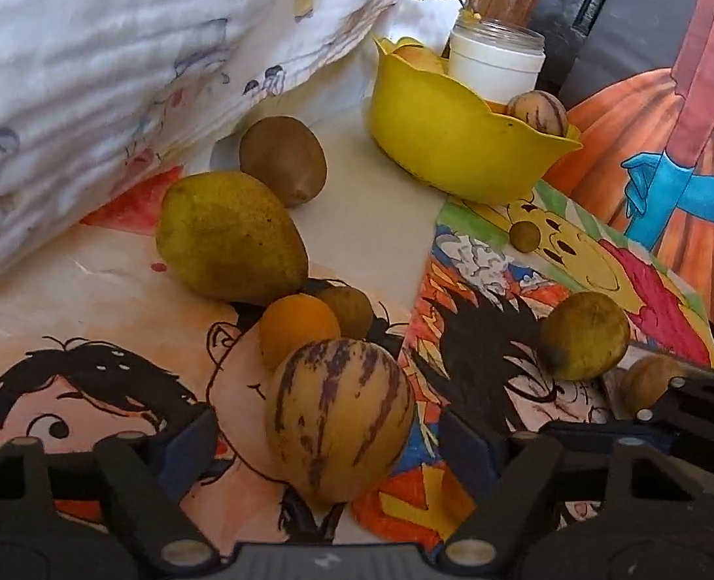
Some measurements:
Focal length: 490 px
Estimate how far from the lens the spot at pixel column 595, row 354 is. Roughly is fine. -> The depth is 0.25 metres.
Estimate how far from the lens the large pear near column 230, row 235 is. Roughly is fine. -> The depth is 0.18 metres.
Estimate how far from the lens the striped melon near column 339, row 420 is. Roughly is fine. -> The depth is 0.13 metres.
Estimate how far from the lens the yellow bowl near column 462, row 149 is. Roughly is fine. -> The depth is 0.36 metres.
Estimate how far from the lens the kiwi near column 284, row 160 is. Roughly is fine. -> The depth is 0.27 metres.
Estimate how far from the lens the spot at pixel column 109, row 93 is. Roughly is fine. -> The depth is 0.11 metres.
